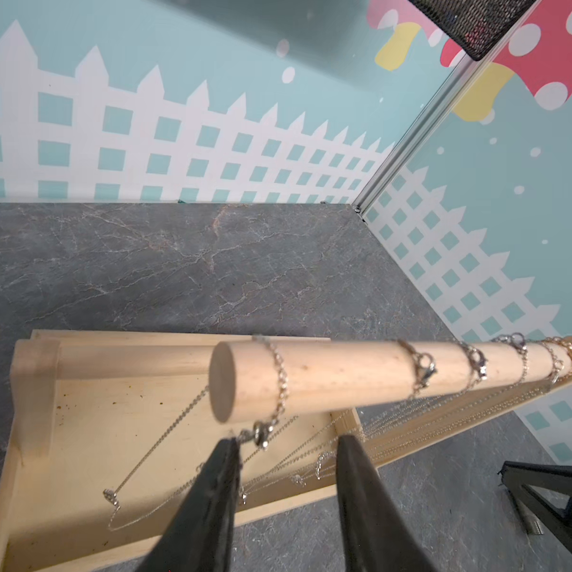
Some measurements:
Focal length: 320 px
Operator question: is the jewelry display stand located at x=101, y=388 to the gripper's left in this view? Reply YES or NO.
YES.
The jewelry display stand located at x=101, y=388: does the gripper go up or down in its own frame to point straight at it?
Down.
